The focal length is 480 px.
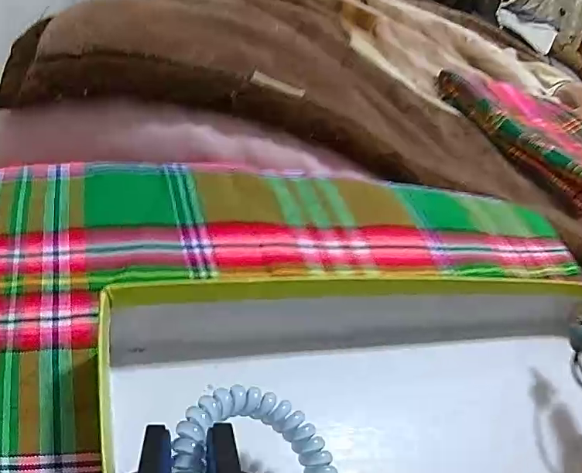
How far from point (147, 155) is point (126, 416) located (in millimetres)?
213

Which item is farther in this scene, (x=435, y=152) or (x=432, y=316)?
(x=435, y=152)

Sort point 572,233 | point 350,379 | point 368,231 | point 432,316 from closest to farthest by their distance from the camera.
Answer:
point 350,379
point 432,316
point 368,231
point 572,233

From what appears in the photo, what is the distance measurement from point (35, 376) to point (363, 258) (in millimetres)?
166

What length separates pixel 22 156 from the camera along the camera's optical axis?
12.74 inches

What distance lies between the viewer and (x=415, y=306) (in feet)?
0.654

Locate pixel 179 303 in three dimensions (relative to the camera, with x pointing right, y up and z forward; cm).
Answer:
(-3.8, -2.3, 15.7)

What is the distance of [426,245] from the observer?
0.271 metres

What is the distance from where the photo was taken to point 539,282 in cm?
22.5

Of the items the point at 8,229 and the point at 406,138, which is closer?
the point at 8,229

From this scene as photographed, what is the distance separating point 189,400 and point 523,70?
1.492 m

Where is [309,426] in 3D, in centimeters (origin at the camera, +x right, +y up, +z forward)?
(0.7, -5.7, 13.7)

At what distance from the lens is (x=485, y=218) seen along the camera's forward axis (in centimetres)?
32.0

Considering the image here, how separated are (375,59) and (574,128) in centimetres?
47.7

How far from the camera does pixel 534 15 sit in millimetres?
2071

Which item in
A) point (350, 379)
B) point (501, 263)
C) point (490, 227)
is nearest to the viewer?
point (350, 379)

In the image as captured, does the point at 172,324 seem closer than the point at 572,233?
Yes

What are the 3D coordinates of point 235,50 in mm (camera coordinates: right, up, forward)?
(-38, 151, 365)

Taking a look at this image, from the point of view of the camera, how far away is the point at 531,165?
1.825 ft

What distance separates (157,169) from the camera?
0.252 meters

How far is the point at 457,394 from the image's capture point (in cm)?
19.4

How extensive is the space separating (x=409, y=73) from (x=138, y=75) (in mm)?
445

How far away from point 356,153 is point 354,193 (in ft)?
0.280
